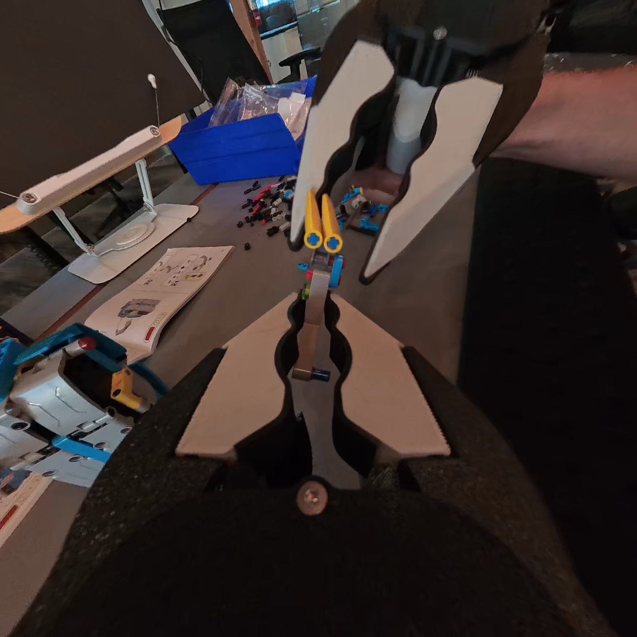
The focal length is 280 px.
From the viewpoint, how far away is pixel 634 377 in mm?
152

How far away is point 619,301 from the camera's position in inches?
7.17

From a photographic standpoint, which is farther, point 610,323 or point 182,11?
point 182,11

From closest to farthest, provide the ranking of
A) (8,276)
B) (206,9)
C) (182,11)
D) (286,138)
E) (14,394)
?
(14,394) < (286,138) < (182,11) < (206,9) < (8,276)

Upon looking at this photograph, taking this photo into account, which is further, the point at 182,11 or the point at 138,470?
the point at 182,11

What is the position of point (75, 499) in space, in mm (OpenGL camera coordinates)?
(-187, -140, -210)

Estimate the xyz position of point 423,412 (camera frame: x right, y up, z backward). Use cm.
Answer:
(2.8, -2.5, -7.3)

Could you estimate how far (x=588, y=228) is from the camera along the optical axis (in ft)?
0.751

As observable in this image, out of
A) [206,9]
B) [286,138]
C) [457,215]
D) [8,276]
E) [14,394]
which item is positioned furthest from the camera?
[8,276]

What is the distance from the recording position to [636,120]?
18.2cm

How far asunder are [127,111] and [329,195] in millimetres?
458

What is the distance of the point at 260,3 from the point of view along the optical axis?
4.287 m

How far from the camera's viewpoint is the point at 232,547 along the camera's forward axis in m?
0.045

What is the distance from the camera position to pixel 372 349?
0.308ft

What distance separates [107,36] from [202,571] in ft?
2.029

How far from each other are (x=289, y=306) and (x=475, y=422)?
77 millimetres

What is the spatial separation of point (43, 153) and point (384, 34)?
43.7 cm

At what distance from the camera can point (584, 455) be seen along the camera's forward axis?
136mm

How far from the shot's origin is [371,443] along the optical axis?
0.217ft

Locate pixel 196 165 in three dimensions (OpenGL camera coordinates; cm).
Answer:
(-25.5, 32.1, -57.9)

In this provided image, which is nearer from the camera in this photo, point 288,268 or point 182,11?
point 288,268

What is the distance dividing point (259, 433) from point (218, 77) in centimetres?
183.0

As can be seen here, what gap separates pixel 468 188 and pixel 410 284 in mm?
181
